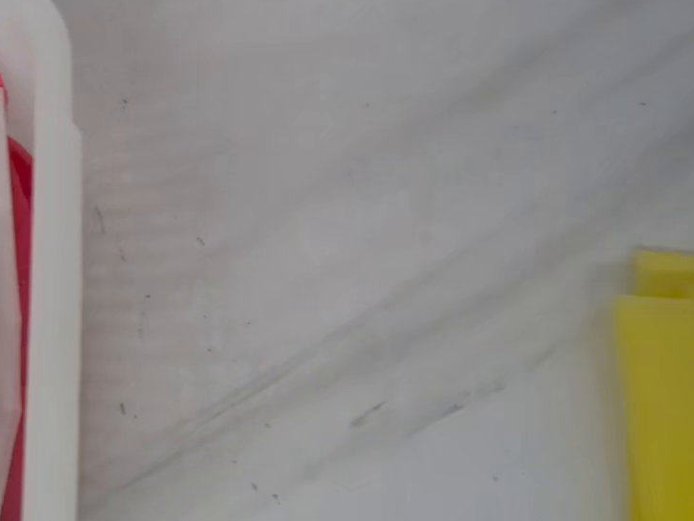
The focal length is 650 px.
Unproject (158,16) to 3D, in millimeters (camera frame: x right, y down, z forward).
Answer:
(-98, -120, 321)

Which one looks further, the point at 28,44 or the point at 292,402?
the point at 292,402

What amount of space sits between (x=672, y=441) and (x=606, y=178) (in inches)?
3.86

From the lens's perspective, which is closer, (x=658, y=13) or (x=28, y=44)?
(x=28, y=44)

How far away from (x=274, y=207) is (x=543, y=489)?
14.8 cm

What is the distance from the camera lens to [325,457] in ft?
0.94

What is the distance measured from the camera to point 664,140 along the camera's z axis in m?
0.32

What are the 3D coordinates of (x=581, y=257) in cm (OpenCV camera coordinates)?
(8.9, -0.3, 30.7)

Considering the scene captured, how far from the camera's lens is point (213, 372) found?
28.9 cm

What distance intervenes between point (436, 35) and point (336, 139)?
6.6cm

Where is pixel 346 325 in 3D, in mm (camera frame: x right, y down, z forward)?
(-4, 26, 296)

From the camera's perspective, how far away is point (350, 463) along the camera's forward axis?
28.6 cm

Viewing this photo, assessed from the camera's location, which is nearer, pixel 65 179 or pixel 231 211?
pixel 65 179

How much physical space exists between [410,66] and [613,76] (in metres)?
0.08

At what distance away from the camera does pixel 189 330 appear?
0.29 meters

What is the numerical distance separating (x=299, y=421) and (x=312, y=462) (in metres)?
0.02

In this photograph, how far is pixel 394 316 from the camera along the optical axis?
0.976 feet

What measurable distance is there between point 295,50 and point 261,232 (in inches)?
3.43

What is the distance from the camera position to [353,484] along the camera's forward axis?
0.28 metres

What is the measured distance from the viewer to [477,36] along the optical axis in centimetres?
32.4

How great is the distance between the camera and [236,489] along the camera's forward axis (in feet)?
0.92
